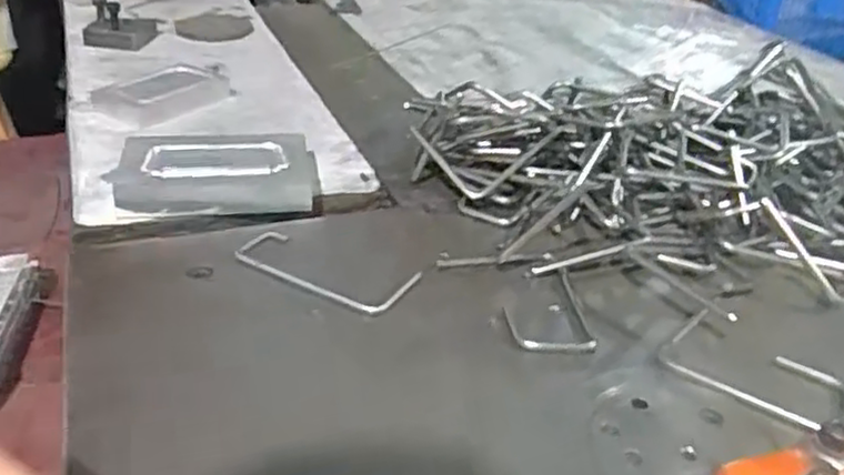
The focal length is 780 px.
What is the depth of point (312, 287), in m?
0.519
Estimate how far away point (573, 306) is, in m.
0.492
